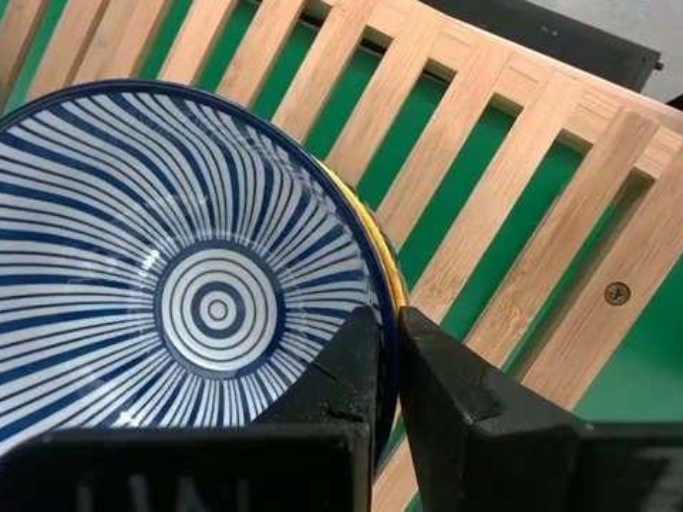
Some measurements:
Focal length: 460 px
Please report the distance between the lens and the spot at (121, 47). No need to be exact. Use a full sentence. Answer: From where the picture was taken, the spot at (121, 47) is about 20 cm away.
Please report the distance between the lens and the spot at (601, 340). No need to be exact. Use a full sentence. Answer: From where the picture was taken, the spot at (601, 340) is about 16 cm away.
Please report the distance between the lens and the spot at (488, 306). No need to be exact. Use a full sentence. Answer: From where the picture was taken, the spot at (488, 306) is about 17 cm away.
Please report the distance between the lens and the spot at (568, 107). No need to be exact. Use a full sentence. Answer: From where the picture was taken, the spot at (568, 107) is about 16 cm away.
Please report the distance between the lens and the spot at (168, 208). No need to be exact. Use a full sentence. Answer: From where the picture was taken, the spot at (168, 208) is about 14 cm away.
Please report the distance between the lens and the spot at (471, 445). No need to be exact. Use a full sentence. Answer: From where the picture was taken, the spot at (471, 445) is about 6 cm away.
